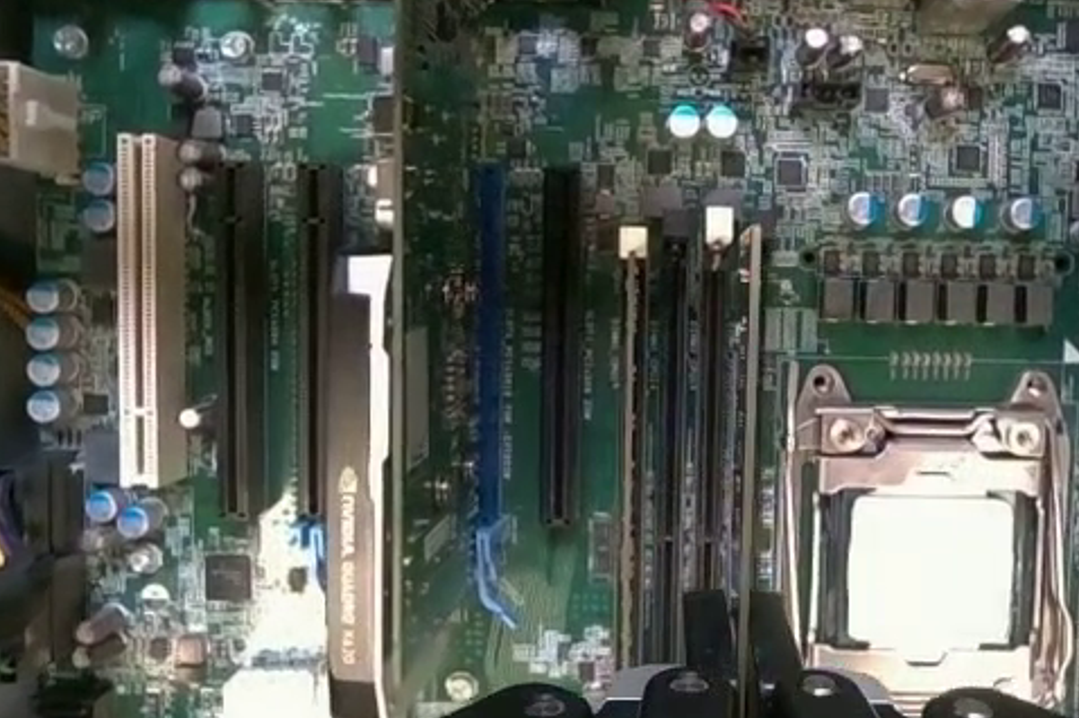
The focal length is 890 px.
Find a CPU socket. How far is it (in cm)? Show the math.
Position in the image: (931, 529)
Endpoints: (791, 539), (1066, 539)
Size in the image = 1066 − 791 = 275 px
Actual size ≈ 7.2 cm
Depth = focal length × actual size ÷ size in the image = 890 × 7.2 ÷ 275 = 23.3 cm
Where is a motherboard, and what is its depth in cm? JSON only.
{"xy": [540, 324], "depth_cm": 22.9}
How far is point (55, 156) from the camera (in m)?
0.21
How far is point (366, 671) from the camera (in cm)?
16.3
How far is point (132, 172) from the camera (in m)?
0.21
